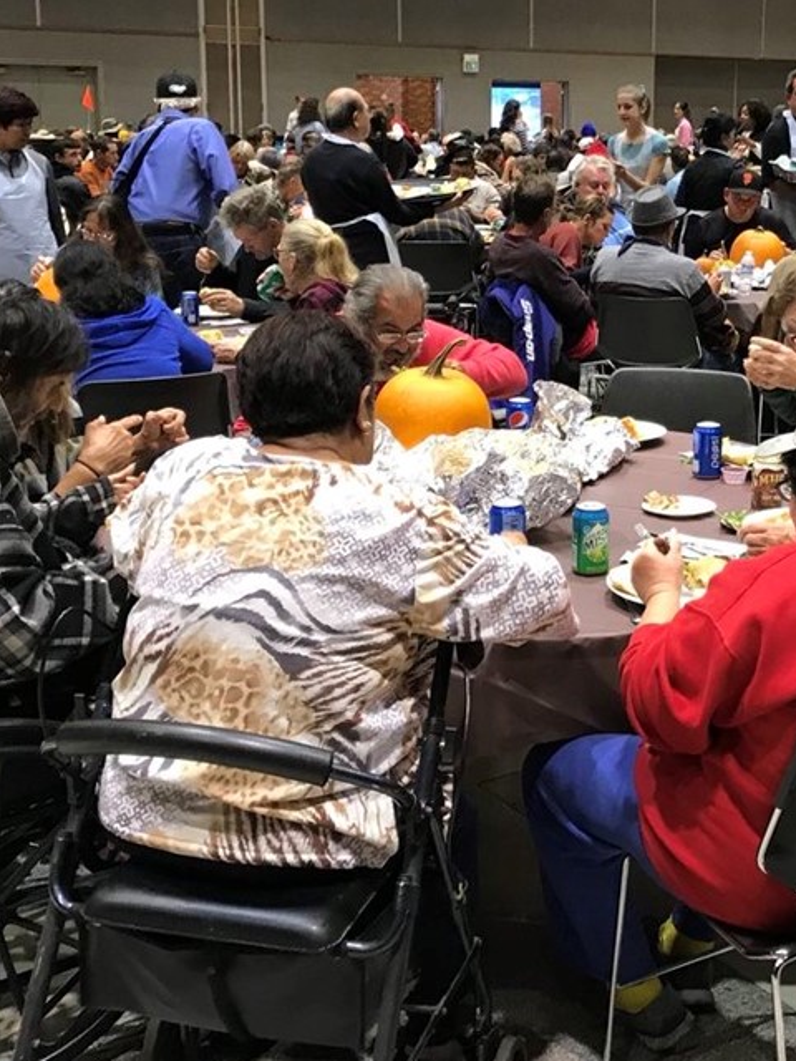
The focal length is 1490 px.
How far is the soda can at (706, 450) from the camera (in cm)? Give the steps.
Opposite edges: (708, 421), (706, 480)
Real size ≈ 13.3 cm
Size in pixels = sqrt((708 - 706)^2 + (480 - 421)^2) = 59 px
Distance = focal length * real size / size in pixels = 1490 * 13.3 / 59 = 335.9 cm
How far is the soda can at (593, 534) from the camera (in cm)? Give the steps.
Opposite edges: (590, 501), (590, 577)
Real size ≈ 13.4 cm
Size in pixels = 577 - 501 = 76 px
Distance = focal length * real size / size in pixels = 1490 * 13.4 / 76 = 262.7 cm
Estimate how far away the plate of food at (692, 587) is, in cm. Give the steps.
Opposite edges: (605, 577), (720, 571)
Real size ≈ 19.8 cm
Size in pixels = sqrt((720 - 605)^2 + (577 - 571)^2) = 115 px
Distance = focal length * real size / size in pixels = 1490 * 19.8 / 115 = 256.5 cm
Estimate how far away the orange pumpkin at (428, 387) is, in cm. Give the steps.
Opposite edges: (379, 422), (476, 381)
Real size ≈ 22.6 cm
Size in pixels = sqrt((476 - 379)^2 + (422 - 381)^2) = 105 px
Distance = focal length * real size / size in pixels = 1490 * 22.6 / 105 = 320.7 cm
